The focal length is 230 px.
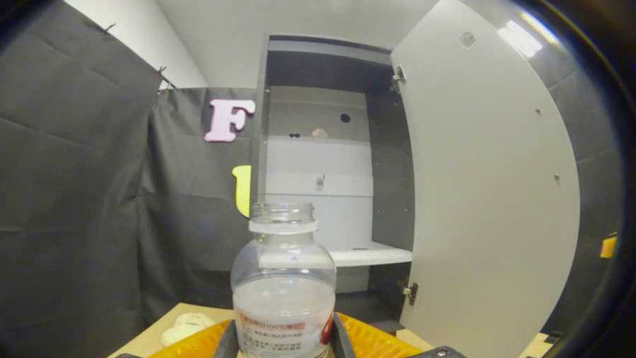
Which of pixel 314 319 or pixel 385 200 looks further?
pixel 385 200

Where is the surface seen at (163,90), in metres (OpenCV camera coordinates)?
(-0.968, -0.705, 1.131)

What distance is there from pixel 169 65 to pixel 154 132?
1356 mm

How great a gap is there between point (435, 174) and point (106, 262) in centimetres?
117.2

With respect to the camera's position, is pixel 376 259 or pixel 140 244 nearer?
pixel 376 259

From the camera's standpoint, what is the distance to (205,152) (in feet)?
3.63

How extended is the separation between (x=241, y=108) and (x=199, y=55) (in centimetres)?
188.9

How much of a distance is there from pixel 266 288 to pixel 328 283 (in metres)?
0.03

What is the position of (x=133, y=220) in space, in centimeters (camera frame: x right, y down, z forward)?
(-86.6, 21.0, 79.5)

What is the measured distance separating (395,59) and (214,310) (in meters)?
1.16

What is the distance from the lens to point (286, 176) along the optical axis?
2.384 ft

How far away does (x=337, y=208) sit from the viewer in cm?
73.8

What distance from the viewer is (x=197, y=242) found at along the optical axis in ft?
2.90

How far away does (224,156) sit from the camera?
3.726 ft

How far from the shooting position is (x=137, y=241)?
801 millimetres

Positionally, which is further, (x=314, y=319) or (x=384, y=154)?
(x=384, y=154)

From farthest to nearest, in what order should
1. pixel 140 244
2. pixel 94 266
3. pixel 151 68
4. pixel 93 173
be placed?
pixel 151 68
pixel 140 244
pixel 93 173
pixel 94 266

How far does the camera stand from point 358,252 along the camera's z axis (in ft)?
1.69

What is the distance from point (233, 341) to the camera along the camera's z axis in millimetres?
95

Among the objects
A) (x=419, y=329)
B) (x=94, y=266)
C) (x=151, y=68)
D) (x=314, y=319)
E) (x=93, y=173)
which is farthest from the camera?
(x=151, y=68)

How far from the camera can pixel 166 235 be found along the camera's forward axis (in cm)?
84.7

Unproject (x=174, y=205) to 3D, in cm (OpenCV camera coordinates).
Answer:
(-66.9, 13.4, 89.7)

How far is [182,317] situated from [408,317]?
0.61 m
